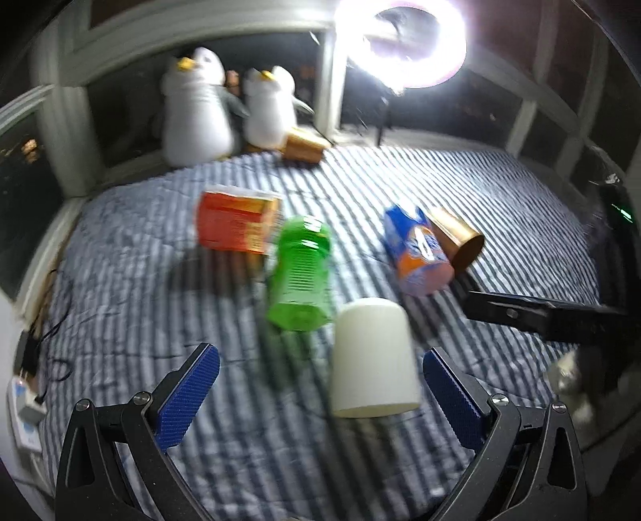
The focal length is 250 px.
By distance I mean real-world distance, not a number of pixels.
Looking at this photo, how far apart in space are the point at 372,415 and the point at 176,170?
0.575 meters

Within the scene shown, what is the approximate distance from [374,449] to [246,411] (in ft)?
0.417

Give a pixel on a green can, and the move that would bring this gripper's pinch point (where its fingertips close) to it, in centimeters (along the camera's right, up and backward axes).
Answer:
(303, 277), offset (-1.8, 3.1, -10.3)

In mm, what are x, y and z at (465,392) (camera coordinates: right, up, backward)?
(54, -44, -73)

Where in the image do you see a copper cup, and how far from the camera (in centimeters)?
(459, 239), 28.8 centimeters

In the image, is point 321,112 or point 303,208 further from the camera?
point 321,112

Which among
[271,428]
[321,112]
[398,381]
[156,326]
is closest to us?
[398,381]

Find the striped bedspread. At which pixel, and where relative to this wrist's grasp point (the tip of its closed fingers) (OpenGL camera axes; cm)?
[160,305], offset (-20.1, -0.5, -12.9)

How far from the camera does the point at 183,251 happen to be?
1.037ft

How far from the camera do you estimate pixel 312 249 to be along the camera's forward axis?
0.257 m

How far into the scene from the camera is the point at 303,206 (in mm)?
391

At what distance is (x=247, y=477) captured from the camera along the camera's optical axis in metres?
0.161

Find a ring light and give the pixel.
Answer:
(401, 40)

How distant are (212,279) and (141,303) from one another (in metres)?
0.107

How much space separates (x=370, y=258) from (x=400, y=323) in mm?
141

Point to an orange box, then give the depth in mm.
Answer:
(236,221), 266 mm

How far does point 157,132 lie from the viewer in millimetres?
404

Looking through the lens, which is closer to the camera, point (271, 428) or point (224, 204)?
point (271, 428)

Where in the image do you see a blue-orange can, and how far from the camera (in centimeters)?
(417, 253), 26.8 centimeters

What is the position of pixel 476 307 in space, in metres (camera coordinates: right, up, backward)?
(0.105, -0.023, -0.143)

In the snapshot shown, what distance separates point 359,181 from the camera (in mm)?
454

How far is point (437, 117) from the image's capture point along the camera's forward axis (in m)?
0.664

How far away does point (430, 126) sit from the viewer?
2.266 ft
